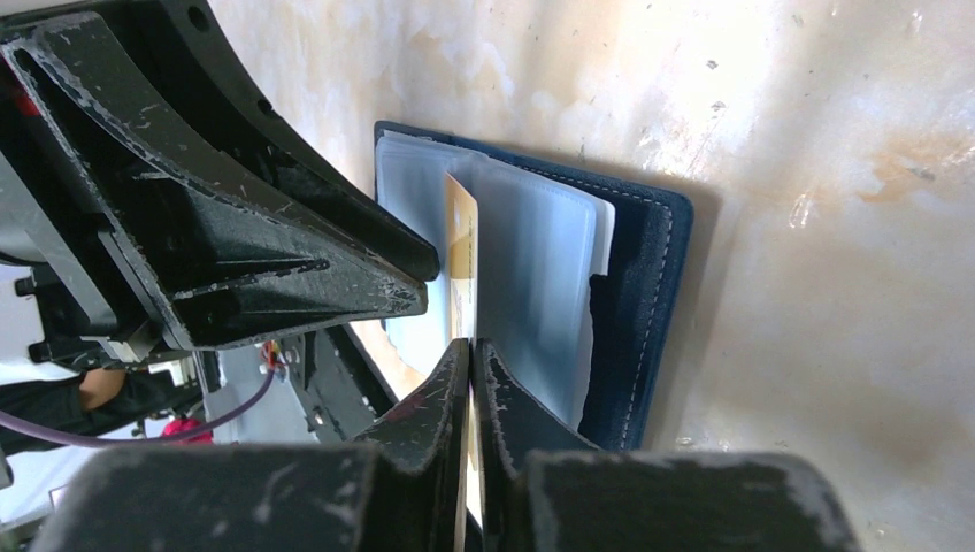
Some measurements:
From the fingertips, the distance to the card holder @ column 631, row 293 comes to two inches.
